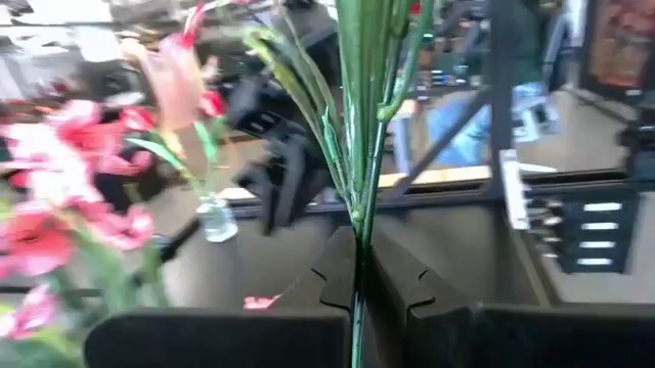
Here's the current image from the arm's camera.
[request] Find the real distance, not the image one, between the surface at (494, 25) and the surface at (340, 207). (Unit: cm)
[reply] 47.2 cm
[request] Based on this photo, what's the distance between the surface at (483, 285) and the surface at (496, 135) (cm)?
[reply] 29.8 cm
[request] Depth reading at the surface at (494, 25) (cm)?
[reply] 55.1 cm
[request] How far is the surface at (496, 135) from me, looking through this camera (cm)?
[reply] 62.8 cm
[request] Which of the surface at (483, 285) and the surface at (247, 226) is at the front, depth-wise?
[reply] the surface at (483, 285)
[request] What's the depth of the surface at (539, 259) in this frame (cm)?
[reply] 50.9 cm
